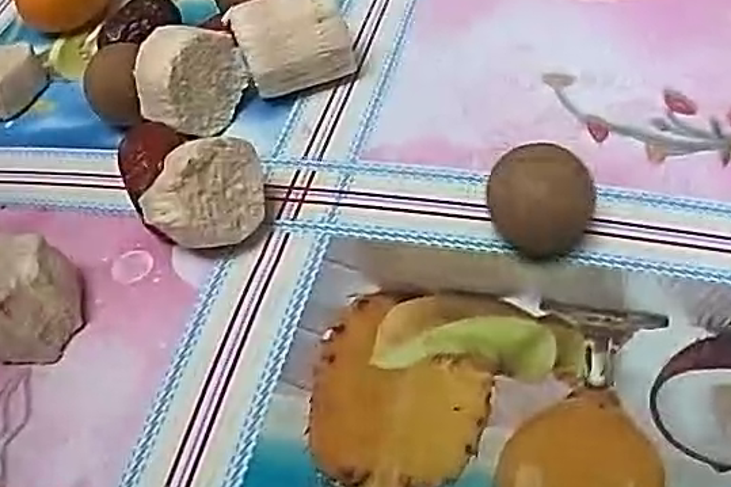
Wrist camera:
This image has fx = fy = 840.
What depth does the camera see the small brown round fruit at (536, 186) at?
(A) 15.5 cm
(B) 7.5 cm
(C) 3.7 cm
A
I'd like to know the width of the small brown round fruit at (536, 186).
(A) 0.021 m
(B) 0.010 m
A
